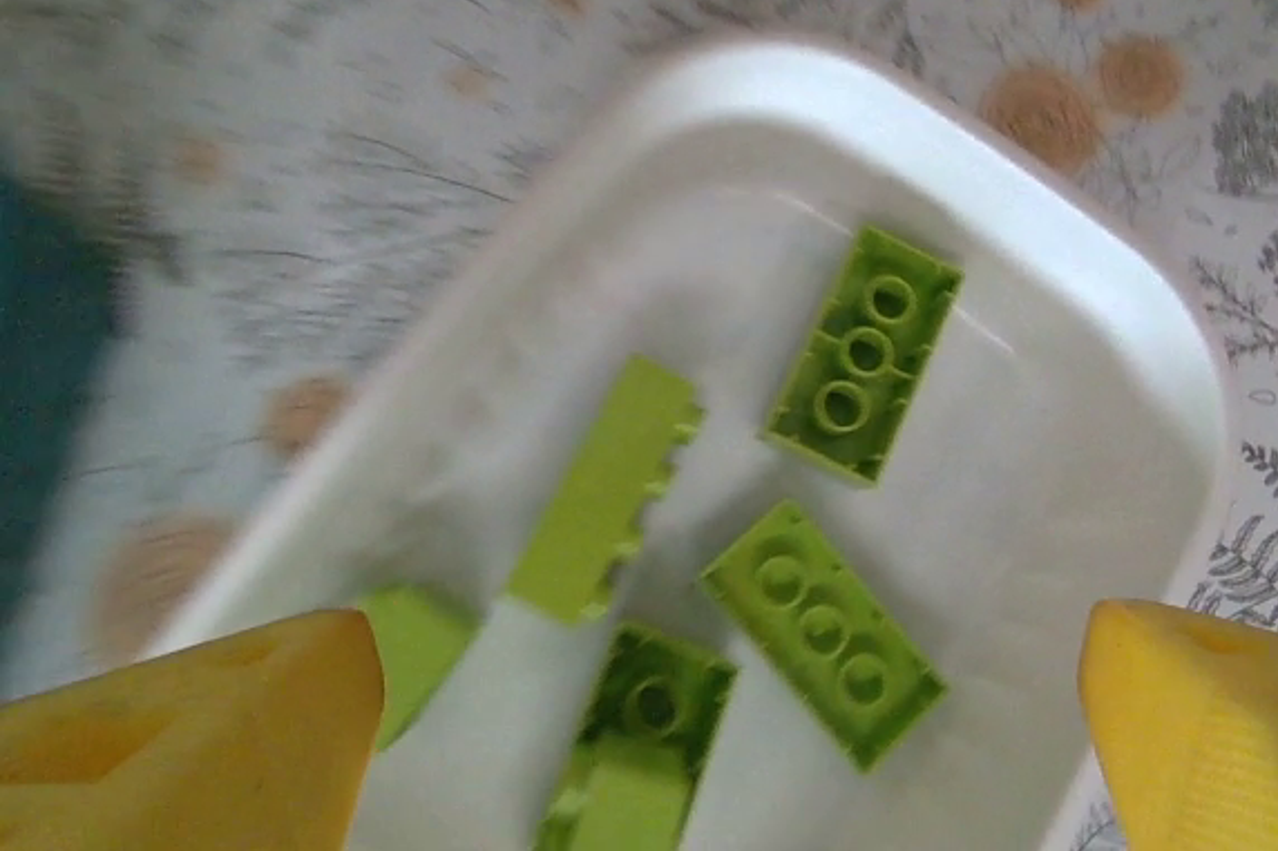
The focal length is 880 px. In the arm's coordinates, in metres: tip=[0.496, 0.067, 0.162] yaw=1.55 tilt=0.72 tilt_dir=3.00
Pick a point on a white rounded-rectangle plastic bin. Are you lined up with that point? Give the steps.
White rounded-rectangle plastic bin: pixel (1051, 485)
Where the gripper would land, going straight down: (671, 601)
Gap right in the picture: about 0.105 m
Gap up in the picture: about 0.028 m
Picture right, in the arm's axes = (cos(yaw), sin(yaw)) = (cos(1.55), sin(1.55)) = (0.021, 1.000)
Picture up, in the arm's axes = (-sin(yaw), cos(yaw)) = (-1.000, 0.021)
Move = gap right * picture right + gap up * picture up = 0.105 * (0.021, 1.000) + 0.028 * (-1.000, 0.021) = (-0.026, 0.106) m
Target = tip + move = (0.496, 0.067) + (-0.026, 0.106) = (0.470, 0.173) m
Distance to move = sqrt((-0.026)^2 + 0.106^2) = 0.109 m
Lined up (within 0.02 m)? 0.109 >= 0.02, so no
